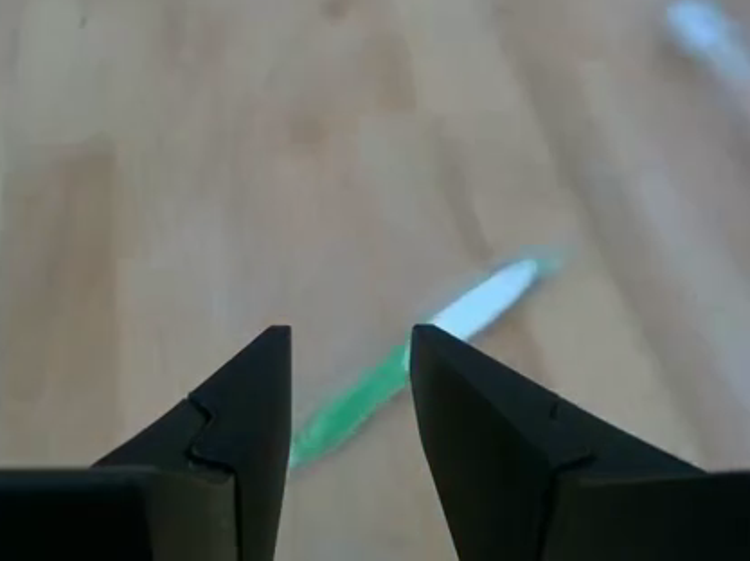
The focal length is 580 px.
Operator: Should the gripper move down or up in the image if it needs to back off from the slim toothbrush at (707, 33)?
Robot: down
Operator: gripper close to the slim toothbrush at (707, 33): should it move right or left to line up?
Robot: right
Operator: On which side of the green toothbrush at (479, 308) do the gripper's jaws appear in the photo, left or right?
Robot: left
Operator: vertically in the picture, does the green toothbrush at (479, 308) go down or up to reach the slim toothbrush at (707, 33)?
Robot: up
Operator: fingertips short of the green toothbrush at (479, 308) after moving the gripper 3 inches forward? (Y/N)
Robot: Y
